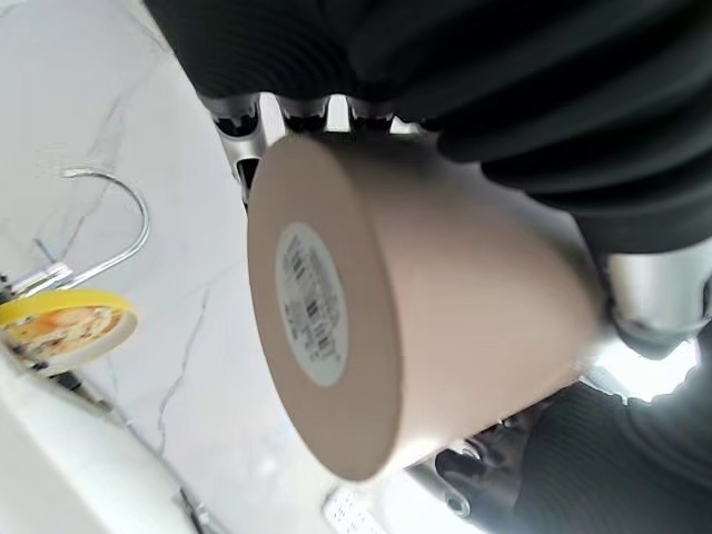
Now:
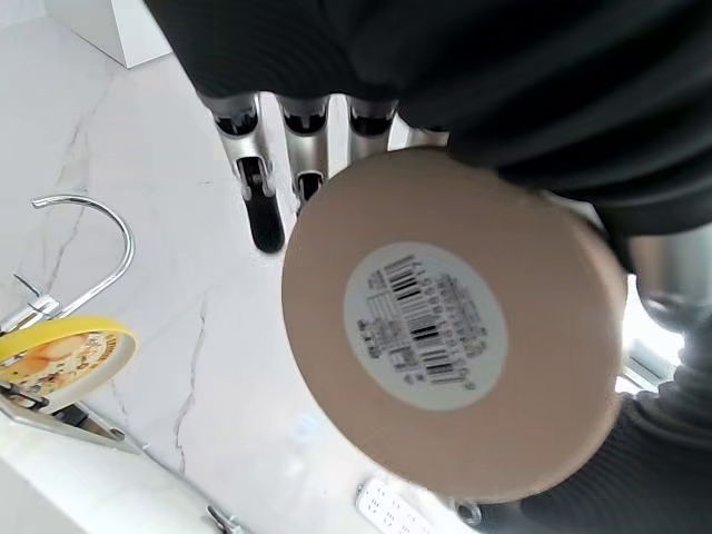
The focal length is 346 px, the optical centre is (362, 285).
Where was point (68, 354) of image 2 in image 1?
[74, 323]
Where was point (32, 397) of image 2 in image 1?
[34, 358]
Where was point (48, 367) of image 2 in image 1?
[54, 332]
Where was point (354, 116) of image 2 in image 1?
on the gripper
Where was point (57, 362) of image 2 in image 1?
[63, 328]
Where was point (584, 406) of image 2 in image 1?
moved
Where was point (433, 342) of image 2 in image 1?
moved
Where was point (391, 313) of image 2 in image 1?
moved
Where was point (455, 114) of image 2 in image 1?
on the gripper
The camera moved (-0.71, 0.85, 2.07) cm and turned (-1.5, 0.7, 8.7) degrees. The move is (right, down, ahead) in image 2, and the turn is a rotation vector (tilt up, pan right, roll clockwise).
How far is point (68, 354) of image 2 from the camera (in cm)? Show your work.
In image 1: (74, 323)
Lens distortion: small
With the camera's turn undone = (74, 323) rotated by (1.5, -0.7, -8.7) degrees = (76, 358)
Disparity in x = 76 - 68 = 8 px, too small to triangulate
Estimated depth ~ 39.7 cm
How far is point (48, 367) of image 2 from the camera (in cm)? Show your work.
In image 1: (54, 332)
Lens distortion: small
With the camera's turn undone = (54, 332) rotated by (1.5, -0.7, -8.7) degrees = (58, 370)
Disparity in x = 58 - 48 = 10 px
Pixels from centre = 58 - 362 = -304 px
Depth = (focal length * move right - pixels from centre * move ahead) / disparity = (346 * (-0.71) - (-304) * 2.07) / 10 = (-245.66 - (-629.28)) / 10 = 383.62 / 10 = 38.4 cm
